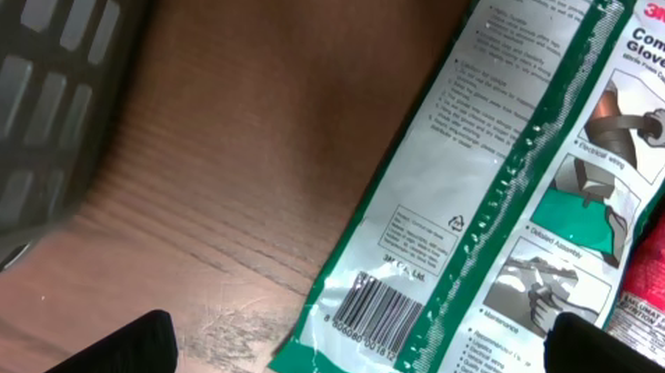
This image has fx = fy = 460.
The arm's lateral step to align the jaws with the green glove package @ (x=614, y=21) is 13 cm to the right.
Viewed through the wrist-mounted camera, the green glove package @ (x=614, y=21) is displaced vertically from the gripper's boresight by 5 cm up.
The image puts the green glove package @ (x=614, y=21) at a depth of 22 cm.
